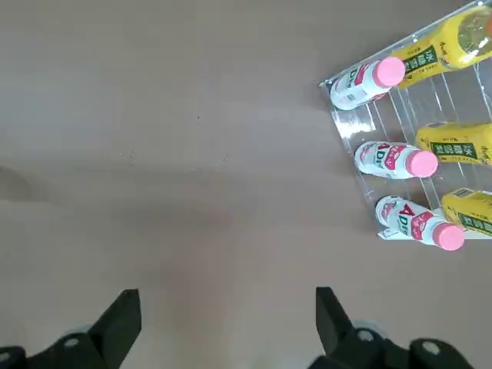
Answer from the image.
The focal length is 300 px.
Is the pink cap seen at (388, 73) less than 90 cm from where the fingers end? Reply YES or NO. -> YES
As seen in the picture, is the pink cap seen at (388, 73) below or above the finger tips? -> above
